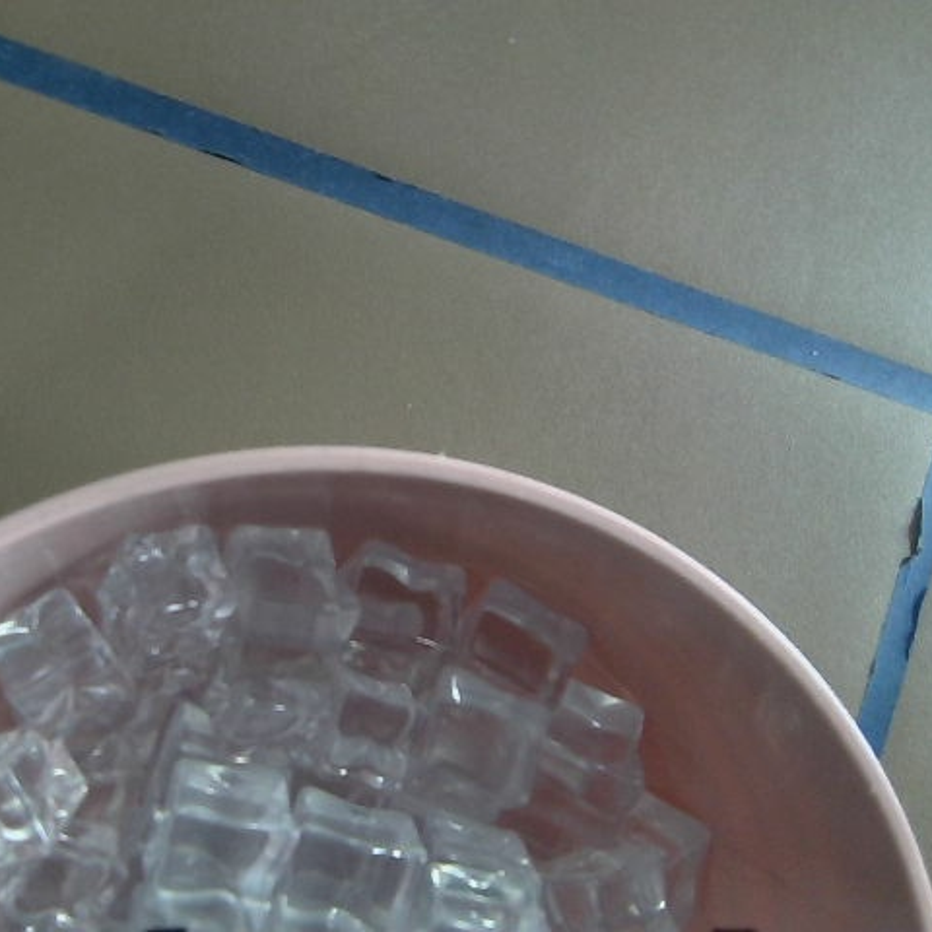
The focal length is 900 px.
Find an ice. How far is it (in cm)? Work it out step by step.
Pixel: (410, 597)
Edges: (374, 673), (412, 557)
Apparent size = sqrt((412 - 374)^2 + (673 - 557)^2) = 122 px
Real size: about 2.4 cm
Depth = focal length * real size / apparent size = 900 * 2.4 / 122 = 17.7 cm
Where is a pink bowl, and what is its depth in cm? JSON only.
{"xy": [756, 748], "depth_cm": 16.1}
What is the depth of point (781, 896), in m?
0.169
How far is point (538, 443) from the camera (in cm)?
23.1
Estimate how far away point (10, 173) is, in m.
0.214
